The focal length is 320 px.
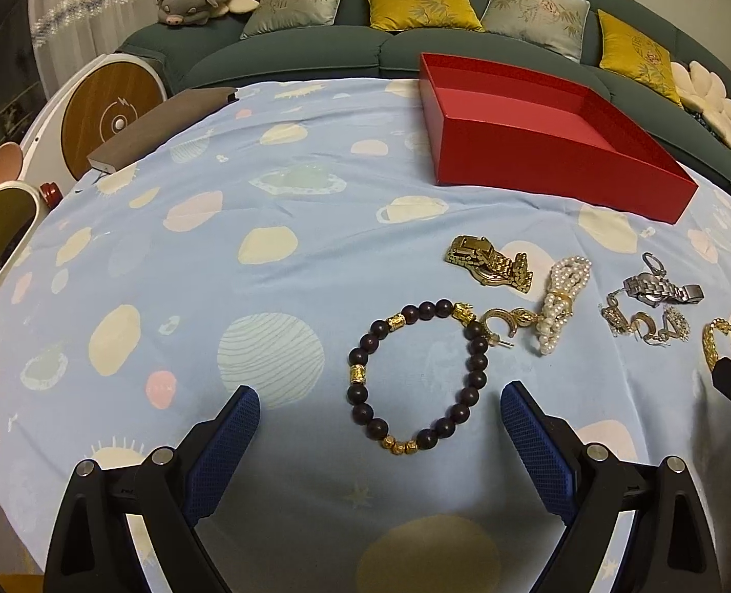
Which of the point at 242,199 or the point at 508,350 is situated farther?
the point at 242,199

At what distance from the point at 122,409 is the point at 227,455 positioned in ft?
0.265

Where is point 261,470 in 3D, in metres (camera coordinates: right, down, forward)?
(-0.040, 0.065, 0.102)

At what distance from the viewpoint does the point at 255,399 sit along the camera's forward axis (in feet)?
0.373

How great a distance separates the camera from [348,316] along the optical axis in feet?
0.461

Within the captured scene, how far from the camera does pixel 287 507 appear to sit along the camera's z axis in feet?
0.307

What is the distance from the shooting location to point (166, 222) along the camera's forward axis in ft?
0.630

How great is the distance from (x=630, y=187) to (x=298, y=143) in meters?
0.270

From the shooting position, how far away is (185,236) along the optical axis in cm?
18.0

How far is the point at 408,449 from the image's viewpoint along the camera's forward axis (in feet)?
0.340

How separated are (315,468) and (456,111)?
13.04 inches

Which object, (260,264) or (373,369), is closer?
(373,369)

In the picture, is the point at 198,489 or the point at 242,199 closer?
the point at 198,489

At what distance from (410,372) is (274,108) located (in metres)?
0.326

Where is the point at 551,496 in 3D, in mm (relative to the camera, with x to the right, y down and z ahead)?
(50, 55, 63)

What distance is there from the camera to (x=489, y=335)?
12.8 centimetres

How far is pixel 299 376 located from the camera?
0.124m
